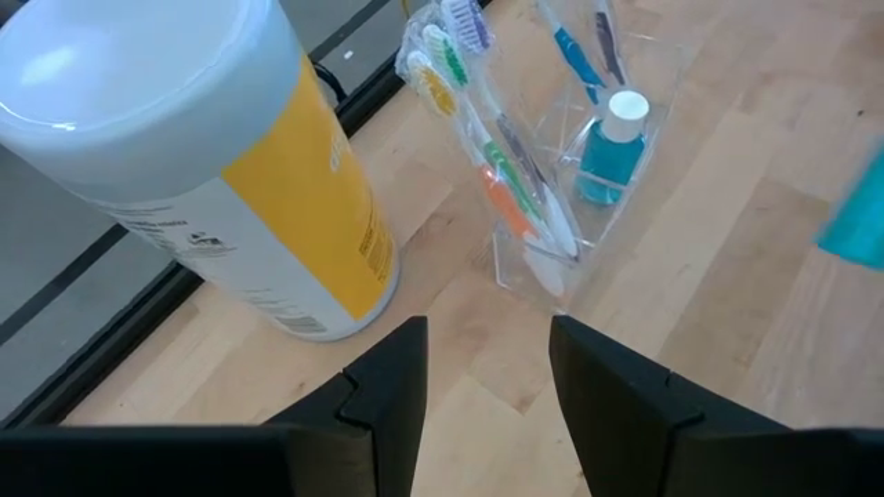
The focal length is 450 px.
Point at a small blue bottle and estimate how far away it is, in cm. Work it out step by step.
Position in the image: (615, 140)
Edges: (587, 139), (641, 154)
Size in pixels = √((641 − 587)² + (154 − 139)²) = 56 px
Actual size ≈ 3.5 cm
Distance from the camera = focal length × actual size ÷ size in pixels = 450 × 3.5 ÷ 56 = 28.1 cm
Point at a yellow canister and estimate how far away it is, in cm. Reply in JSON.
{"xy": [167, 112], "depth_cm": 13.3}
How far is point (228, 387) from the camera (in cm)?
30.8
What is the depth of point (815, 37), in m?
0.380
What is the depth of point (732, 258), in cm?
30.4
